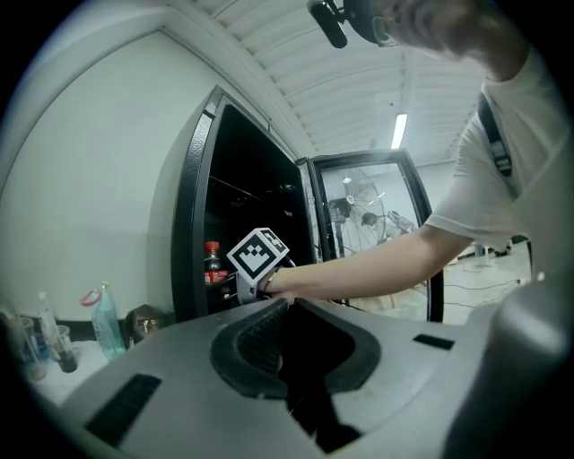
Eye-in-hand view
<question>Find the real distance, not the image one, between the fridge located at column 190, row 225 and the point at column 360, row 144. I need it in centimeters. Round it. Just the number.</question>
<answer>344</answer>
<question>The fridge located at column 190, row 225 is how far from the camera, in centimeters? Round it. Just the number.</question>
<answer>12</answer>
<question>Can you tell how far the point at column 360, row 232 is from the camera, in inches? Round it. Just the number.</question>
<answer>17</answer>
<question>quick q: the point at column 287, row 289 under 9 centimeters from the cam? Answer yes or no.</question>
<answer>No</answer>
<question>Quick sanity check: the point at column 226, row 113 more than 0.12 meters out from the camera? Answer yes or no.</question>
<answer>Yes</answer>
